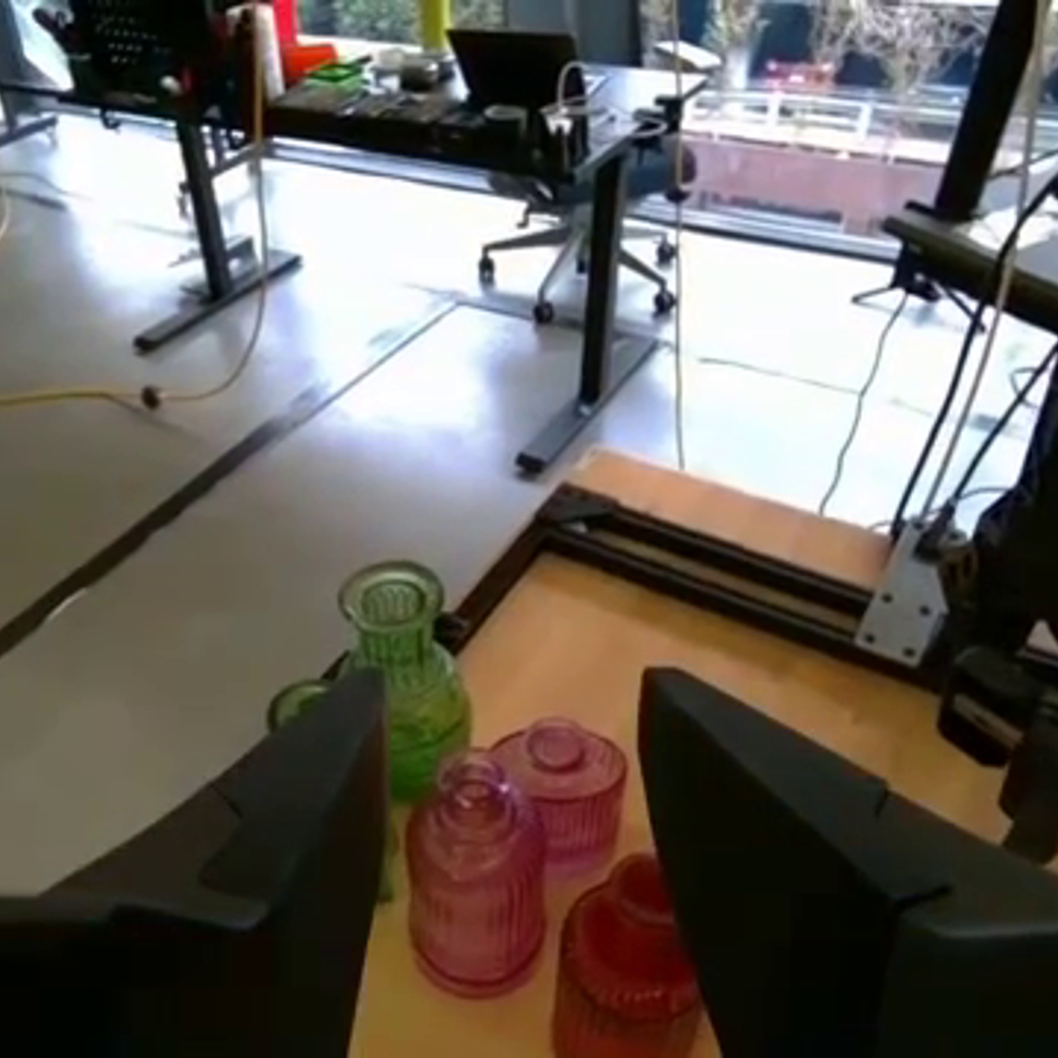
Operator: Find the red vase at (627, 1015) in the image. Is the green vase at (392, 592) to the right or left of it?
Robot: Left.
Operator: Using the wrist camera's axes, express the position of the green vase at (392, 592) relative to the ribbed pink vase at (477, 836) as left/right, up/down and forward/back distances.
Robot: 0.036 m to the left, 0.095 m up and 0.067 m forward.
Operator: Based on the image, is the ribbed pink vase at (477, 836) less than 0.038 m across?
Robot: No.
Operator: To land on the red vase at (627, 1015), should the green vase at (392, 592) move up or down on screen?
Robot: Down.
